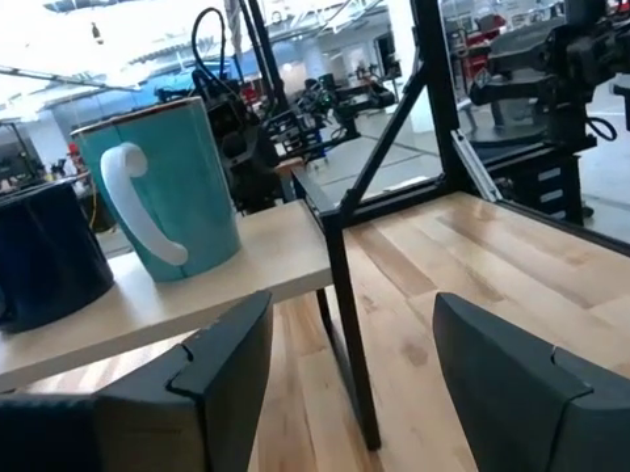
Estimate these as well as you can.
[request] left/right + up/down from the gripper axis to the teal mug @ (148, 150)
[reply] 12.2 cm left / 1.7 cm up
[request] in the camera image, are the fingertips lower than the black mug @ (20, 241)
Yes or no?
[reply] yes
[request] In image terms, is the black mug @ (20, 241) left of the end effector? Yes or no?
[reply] yes
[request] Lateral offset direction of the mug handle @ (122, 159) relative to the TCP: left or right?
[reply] left
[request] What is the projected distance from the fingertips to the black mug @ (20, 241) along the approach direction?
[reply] 16.6 cm
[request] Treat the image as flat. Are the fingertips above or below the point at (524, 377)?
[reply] above
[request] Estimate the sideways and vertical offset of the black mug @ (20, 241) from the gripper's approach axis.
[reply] 21.2 cm left / 4.2 cm down
